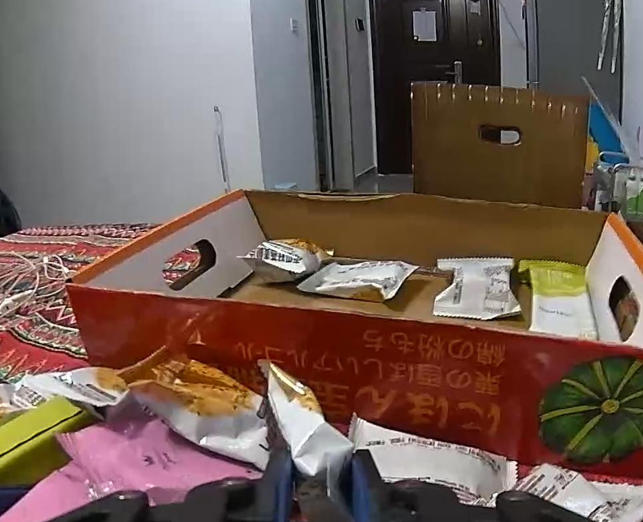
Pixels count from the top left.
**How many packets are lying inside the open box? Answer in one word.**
Four

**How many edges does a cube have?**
A cube has twelve edges.

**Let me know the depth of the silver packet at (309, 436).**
Roughly 14 cm

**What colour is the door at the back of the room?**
The door is dark brown.

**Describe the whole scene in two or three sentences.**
An open cardboard box with a printed front sits in a room, with a few snack-like packets inside it and more packets piled in front. A patterned red cloth lies to the left, and a second piece of cardboard with a handle hole stands behind the box. Pale walls and a door are visible in the background, and dark gripper parts show at the bottom edge.

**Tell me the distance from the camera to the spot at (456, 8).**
Roughly 401 cm

